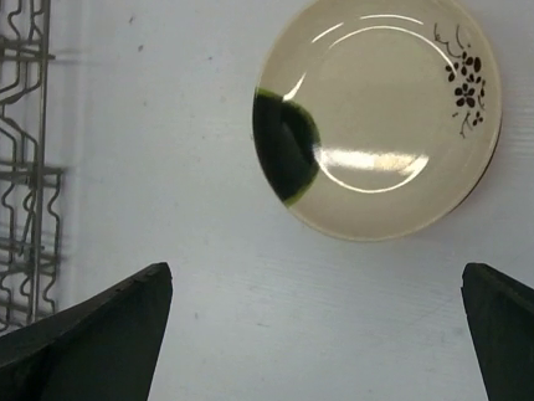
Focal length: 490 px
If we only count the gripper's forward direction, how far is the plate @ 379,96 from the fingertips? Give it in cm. 17.4 cm
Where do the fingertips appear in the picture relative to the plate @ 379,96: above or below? below
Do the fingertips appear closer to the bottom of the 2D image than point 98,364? no
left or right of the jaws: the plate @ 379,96 right
